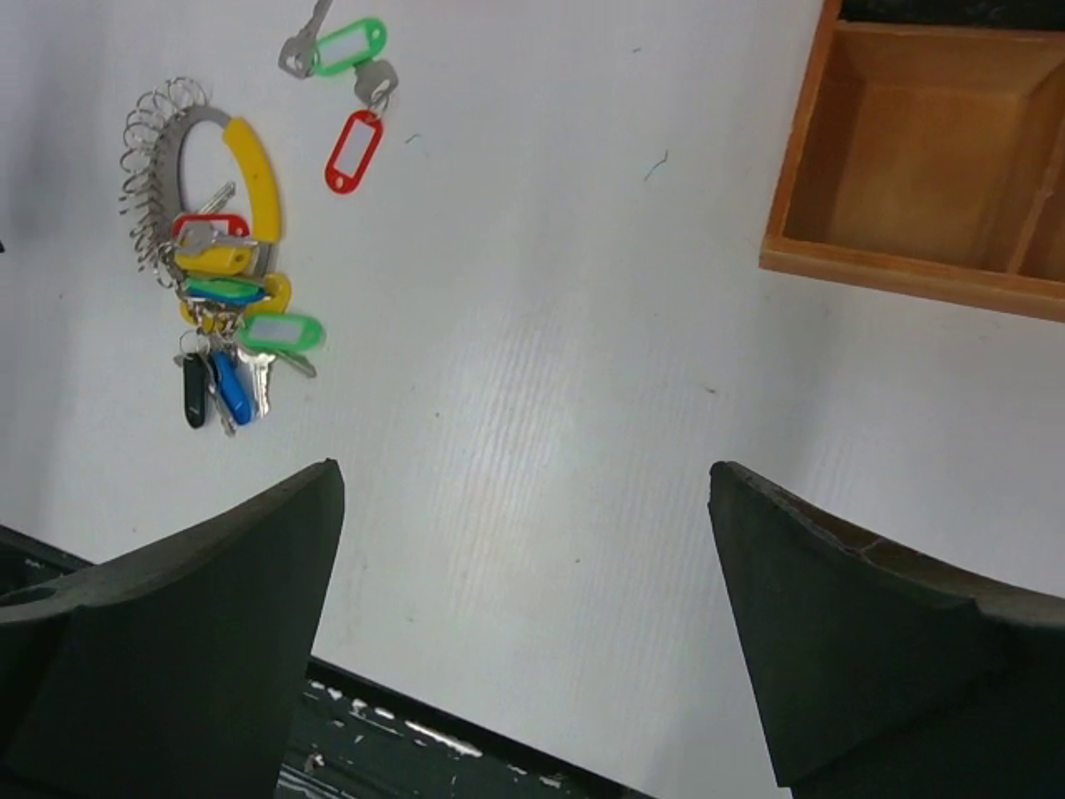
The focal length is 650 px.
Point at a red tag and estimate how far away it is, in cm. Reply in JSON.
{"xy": [356, 145], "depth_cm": 36.6}
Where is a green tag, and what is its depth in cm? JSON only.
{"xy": [356, 42], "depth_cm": 36.3}
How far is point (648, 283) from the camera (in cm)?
31.8
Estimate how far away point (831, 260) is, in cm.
24.7
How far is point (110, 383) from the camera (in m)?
0.431
